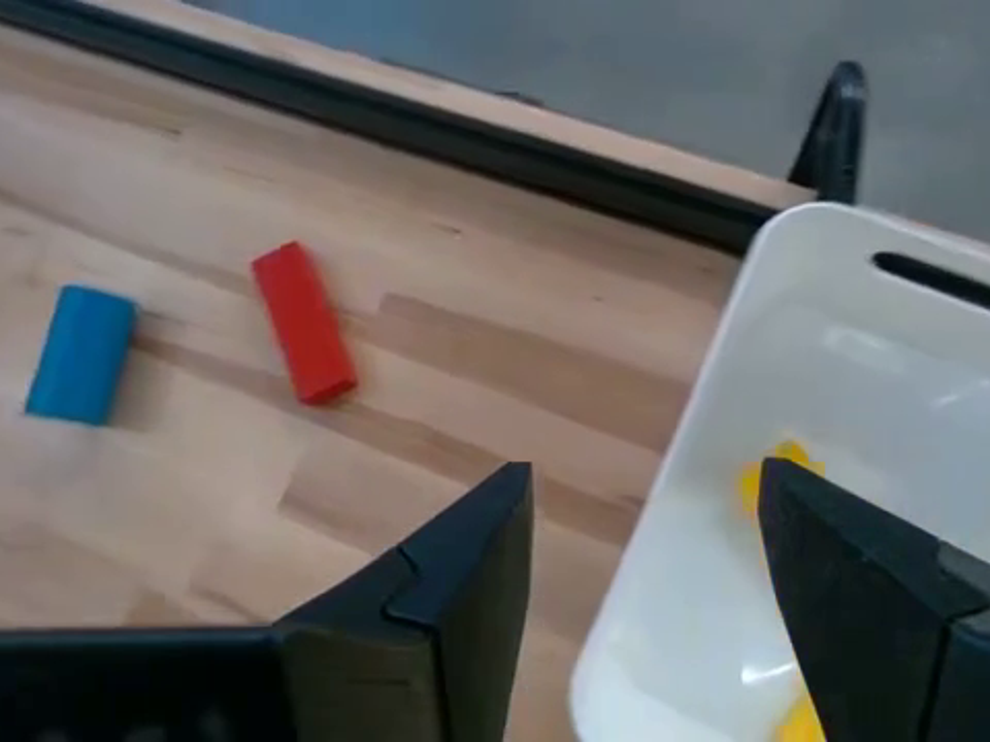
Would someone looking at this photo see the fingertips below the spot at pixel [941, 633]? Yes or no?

no

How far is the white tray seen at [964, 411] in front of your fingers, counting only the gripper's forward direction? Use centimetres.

17.0

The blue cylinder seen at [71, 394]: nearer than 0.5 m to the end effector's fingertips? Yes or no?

yes

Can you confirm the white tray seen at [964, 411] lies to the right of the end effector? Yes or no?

yes

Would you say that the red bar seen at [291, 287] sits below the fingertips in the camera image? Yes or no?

no

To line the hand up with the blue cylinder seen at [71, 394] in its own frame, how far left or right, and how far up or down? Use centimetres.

24.8 left and 6.0 down

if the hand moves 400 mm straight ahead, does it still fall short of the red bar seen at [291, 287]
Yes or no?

no

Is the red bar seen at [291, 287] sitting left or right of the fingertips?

left

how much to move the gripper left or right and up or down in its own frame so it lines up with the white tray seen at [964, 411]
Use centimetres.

15.3 right and 6.2 down

